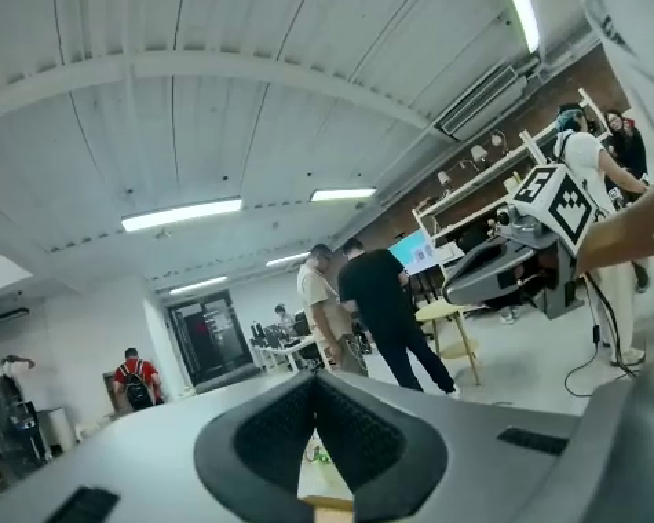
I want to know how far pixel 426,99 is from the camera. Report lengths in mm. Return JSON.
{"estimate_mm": 2135}
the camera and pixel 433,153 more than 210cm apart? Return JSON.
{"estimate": true}
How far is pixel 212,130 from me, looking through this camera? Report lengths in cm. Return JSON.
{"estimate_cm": 151.3}
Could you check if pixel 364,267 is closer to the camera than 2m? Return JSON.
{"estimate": true}
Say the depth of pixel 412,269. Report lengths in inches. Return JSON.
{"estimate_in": 157.4}
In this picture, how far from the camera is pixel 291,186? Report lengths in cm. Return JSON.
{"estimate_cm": 295.5}
